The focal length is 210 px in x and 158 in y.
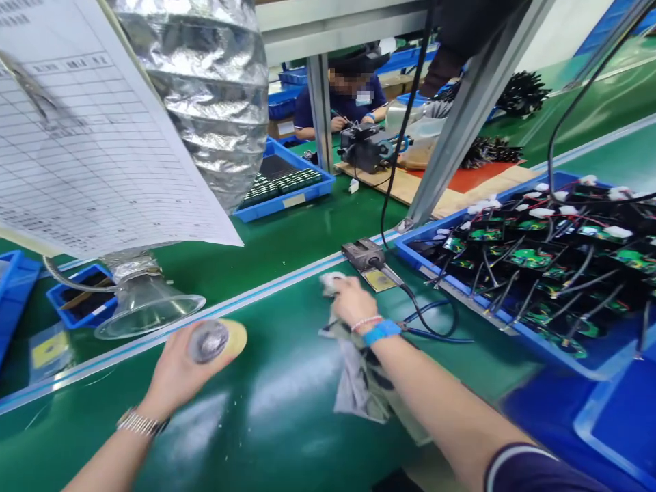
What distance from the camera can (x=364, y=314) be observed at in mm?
383

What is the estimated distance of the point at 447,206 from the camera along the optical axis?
669mm

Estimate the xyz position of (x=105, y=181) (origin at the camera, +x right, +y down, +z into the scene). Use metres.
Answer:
(-0.205, -0.078, 0.175)

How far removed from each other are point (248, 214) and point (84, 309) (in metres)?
0.535

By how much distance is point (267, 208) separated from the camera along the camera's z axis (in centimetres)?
66.6

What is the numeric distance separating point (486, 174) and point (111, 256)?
1.088 meters

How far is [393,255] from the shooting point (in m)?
0.521

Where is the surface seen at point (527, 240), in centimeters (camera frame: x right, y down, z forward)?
(34.9, -1.3, 41.8)

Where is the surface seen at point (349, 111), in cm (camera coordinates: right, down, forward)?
(10.5, -90.8, 112.0)

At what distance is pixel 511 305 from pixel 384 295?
222mm

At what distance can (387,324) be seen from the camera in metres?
0.333

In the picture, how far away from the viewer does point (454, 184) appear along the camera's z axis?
0.773m

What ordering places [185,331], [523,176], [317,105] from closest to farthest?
[185,331] < [317,105] < [523,176]

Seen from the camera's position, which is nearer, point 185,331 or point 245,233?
point 185,331

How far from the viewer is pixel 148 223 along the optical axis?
0.748ft

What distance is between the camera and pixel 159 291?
40.5 centimetres

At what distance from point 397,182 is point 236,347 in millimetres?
777

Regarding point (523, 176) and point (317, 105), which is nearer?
point (317, 105)

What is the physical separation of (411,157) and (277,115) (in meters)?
2.294

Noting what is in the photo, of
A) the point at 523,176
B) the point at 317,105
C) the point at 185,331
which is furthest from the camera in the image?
the point at 523,176

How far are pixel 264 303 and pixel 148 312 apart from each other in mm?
242

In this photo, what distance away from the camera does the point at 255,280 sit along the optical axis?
0.733 m

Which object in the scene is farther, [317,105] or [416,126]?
[416,126]
